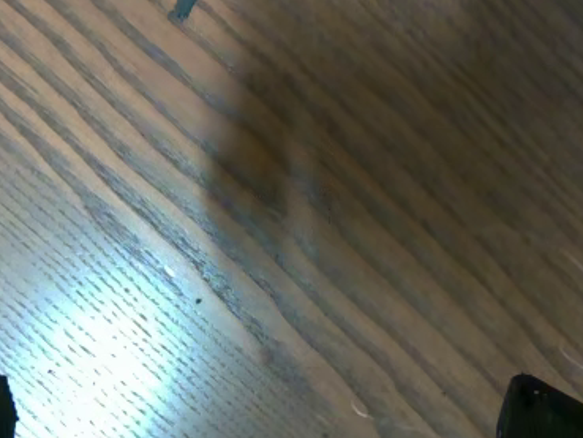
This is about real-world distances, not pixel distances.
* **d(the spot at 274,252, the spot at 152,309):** 47 millimeters
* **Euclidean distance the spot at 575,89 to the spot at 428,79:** 47 millimeters
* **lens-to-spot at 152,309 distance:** 174 millimeters
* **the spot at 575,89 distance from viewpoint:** 171 millimeters
